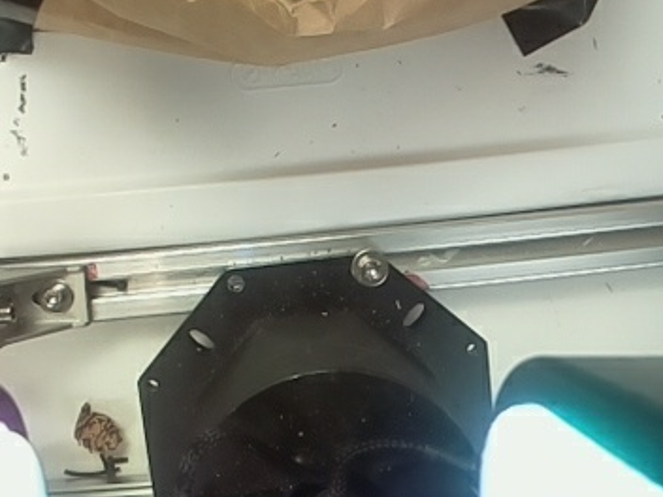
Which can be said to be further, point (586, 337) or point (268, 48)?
point (586, 337)

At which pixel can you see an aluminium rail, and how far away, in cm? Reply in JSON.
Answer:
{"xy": [462, 251], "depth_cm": 30.9}

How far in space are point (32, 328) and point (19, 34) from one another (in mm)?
142

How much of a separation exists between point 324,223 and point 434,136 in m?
0.066

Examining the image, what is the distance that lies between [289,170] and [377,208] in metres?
0.046

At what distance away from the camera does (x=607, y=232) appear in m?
0.315

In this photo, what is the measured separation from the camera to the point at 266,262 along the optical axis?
302 mm

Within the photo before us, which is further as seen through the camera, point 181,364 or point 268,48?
point 181,364

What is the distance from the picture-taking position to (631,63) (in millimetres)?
307

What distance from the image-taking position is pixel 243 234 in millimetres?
300

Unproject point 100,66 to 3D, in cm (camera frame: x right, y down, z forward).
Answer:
(-11.0, -8.7, 28.3)

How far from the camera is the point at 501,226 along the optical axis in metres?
0.308

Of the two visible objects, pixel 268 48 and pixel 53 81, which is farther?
pixel 53 81

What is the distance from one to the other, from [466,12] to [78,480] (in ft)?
1.014

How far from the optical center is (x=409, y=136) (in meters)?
0.300

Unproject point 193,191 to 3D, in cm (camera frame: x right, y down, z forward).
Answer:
(-6.6, -2.7, 29.5)

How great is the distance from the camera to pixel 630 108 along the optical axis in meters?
0.309

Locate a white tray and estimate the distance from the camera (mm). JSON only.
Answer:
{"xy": [291, 145], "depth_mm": 296}

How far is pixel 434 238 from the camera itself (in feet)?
1.009
